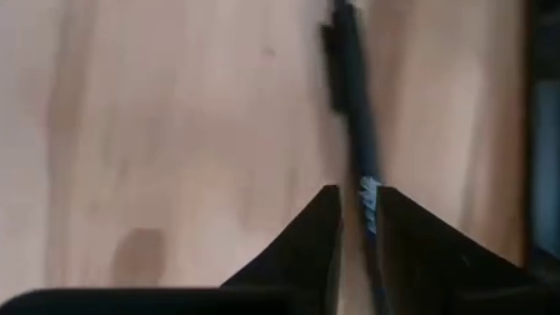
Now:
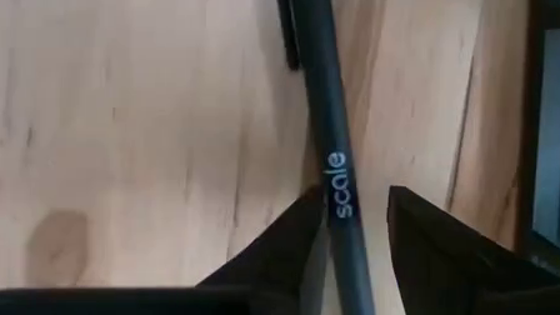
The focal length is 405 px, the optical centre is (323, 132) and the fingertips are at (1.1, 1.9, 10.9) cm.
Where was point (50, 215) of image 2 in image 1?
[133, 232]
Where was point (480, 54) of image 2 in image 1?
[485, 101]
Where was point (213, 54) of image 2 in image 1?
[271, 103]
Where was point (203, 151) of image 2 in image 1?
[260, 183]
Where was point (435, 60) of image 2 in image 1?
[449, 106]
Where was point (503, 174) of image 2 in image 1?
[507, 200]
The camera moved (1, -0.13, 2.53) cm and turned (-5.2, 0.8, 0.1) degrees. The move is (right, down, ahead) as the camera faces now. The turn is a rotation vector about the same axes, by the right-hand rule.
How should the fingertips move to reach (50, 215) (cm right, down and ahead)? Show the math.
Same point in image 1: (133, 232)
Lens distortion: small
With the camera's turn undone = (133, 232) rotated by (5.2, -0.8, -0.1) degrees = (130, 195)
Disparity in x = 130 - 50 = 80 px
Pixels from centre = 130 - 323 = -193 px
Depth = (focal length * move right - pixels from centre * move ahead) / disparity = (405 * 1 - (-193) * 2.53) / 80 = (405 - (-488.29)) / 80 = 893.29 / 80 = 11.2 cm
Right of the camera = (x - centre x) * depth / focal length = (50 - 323) * 11.2 / 405 = -7.5 cm
Down from the camera = (y - centre y) * depth / focal length = (215 - 132) * 11.2 / 405 = 2.3 cm
From the fingertips = (right, down, depth) - fingertips = (-7.5, 2.3, 11.2) - (1.1, 1.9, 10.9) = (-8.6, 0.4, 0.3) cm
Between the fingers? no
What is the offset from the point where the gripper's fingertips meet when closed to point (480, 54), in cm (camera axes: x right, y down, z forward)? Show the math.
Same point in image 1: (485, 101)
Lens distortion: small
With the camera's turn undone = (485, 101) rotated by (5.2, -0.8, -0.1) degrees = (480, 64)
Disparity in y = 64 - 54 = 10 px
Pixels from centre = 64 - 132 = -68 px
Depth = (focal length * move down - pixels from centre * move ahead) / disparity = (405 * (-0.13) - (-68) * 2.53) / 10 = (-52.65 - (-172.04)) / 10 = 119.39 / 10 = 11.9 cm
Right of the camera = (x - centre x) * depth / focal length = (480 - 323) * 11.9 / 405 = 4.6 cm
Down from the camera = (y - centre y) * depth / focal length = (54 - 132) * 11.9 / 405 = -2.3 cm
From the fingertips = (right, down, depth) - fingertips = (4.6, -2.3, 11.9) - (1.1, 1.9, 10.9) = (3.5, -4.2, 1.0) cm
Between the fingers? no
